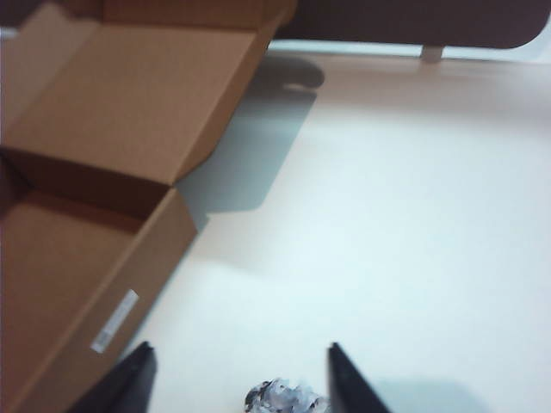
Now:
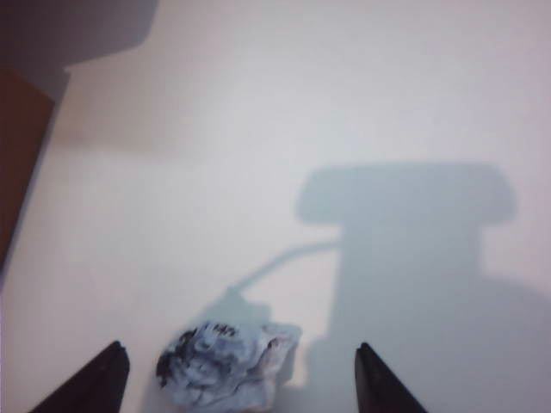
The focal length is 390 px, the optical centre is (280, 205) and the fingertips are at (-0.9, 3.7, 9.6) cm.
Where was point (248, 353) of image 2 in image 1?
[304, 399]
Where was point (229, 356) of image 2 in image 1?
[292, 399]
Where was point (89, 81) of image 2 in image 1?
[222, 224]
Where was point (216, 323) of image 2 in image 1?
[281, 383]
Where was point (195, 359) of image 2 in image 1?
[267, 400]
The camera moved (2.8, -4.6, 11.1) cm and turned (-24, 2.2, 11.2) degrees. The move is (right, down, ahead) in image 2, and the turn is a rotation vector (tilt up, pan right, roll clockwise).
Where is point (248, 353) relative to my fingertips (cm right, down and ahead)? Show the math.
In image 1: (304, 399)
Lens distortion: small
Without the rotation = (304, 399) rotated by (24, -2.2, -11.2) degrees = (305, 216)
Disparity in y = 216 - 353 = -137 px
Pixels from centre = 216 - 205 = 11 px
Depth = (focal length * move down - pixels from centre * move ahead) / disparity = (390 * (-4.6) - 11 * 11.1) / (-137) = (-1794 - 122.1) / (-137) = -1916.1 / (-137) = 14.0 cm
Right of the camera = (x - centre x) * depth / focal length = (248 - 280) * 14.0 / 390 = -1.1 cm
Down from the camera = (y - centre y) * depth / focal length = (353 - 205) * 14.0 / 390 = 5.3 cm
From the fingertips = (right, down, depth) - fingertips = (-1.1, 5.3, 14.0) - (-0.9, 3.7, 9.6) = (-0.2, 1.6, 4.4) cm
Between the fingers? no
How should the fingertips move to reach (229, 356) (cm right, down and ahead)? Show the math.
In image 1: (292, 399)
Lens distortion: small
Without the rotation = (292, 399) rotated by (24, -2.2, -11.2) degrees = (295, 219)
Disparity in y = 219 - 356 = -137 px
Pixels from centre = 219 - 205 = 14 px
Depth = (focal length * move down - pixels from centre * move ahead) / disparity = (390 * (-4.6) - 14 * 11.1) / (-137) = (-1794 - 155.4) / (-137) = -1949.4 / (-137) = 14.2 cm
Right of the camera = (x - centre x) * depth / focal length = (229 - 280) * 14.2 / 390 = -1.9 cm
Down from the camera = (y - centre y) * depth / focal length = (356 - 205) * 14.2 / 390 = 5.5 cm
From the fingertips = (right, down, depth) - fingertips = (-1.9, 5.5, 14.2) - (-0.9, 3.7, 9.6) = (-1.0, 1.8, 4.6) cm
Between the fingers? no
